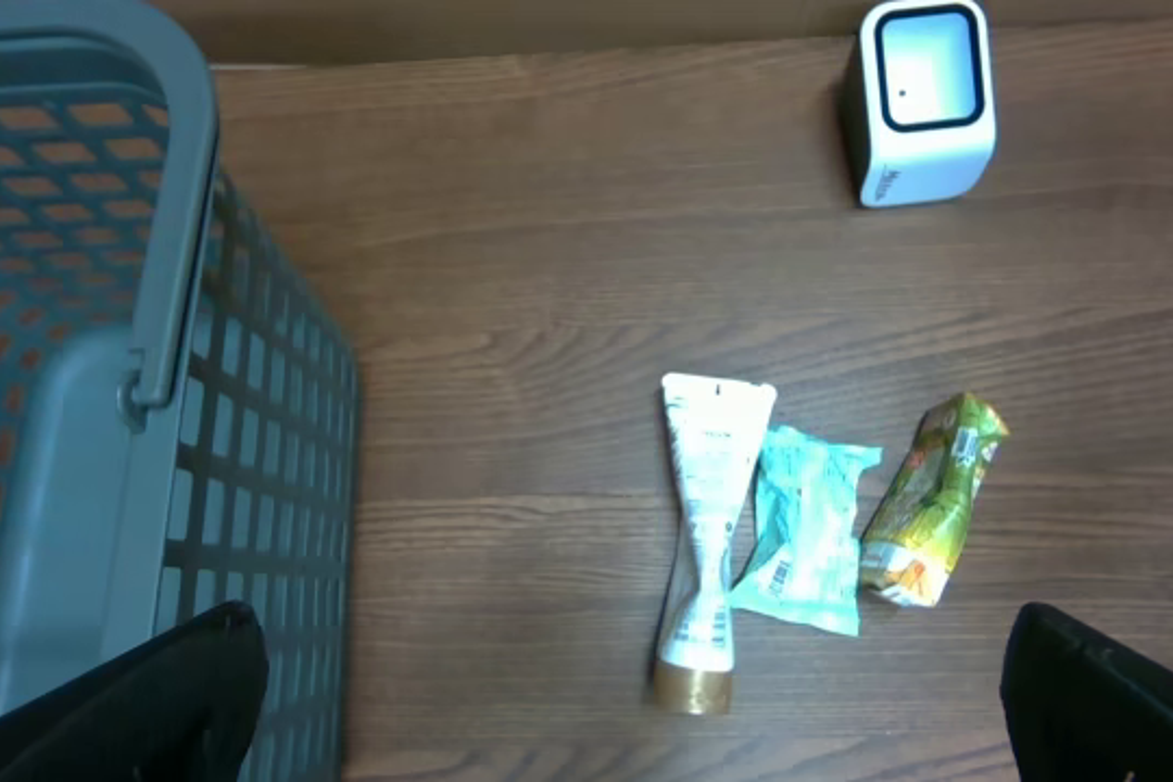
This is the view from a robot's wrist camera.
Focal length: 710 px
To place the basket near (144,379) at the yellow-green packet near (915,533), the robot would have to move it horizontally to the right in the image.
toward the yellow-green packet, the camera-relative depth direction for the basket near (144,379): farther
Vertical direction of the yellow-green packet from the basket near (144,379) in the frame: down
